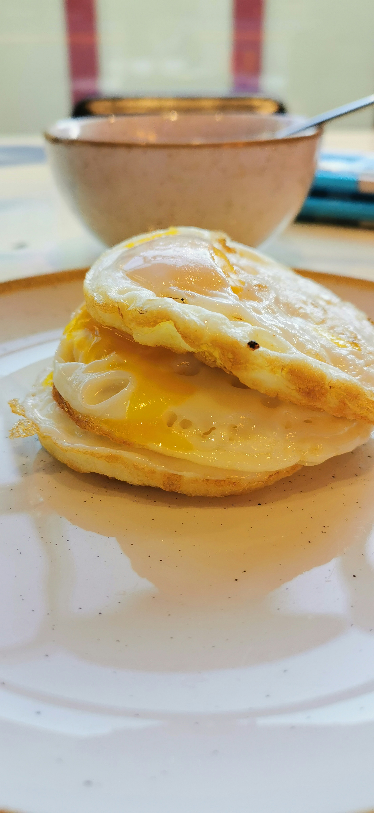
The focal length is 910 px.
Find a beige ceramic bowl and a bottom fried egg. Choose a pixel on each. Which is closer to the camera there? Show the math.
Beige ceramic bowl: at (182, 173), depth ≈ 42.2 cm
Bottom fried egg: at (126, 457), depth ≈ 28.5 cm
Compare the depths: 28.5 < 42.2
Closer to the camera: bottom fried egg
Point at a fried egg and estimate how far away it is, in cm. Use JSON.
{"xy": [187, 405], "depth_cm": 29.2}
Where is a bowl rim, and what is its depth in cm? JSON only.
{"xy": [174, 145], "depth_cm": 41.2}
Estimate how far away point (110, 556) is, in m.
0.26
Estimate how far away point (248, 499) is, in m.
0.29
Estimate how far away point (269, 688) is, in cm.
22.2
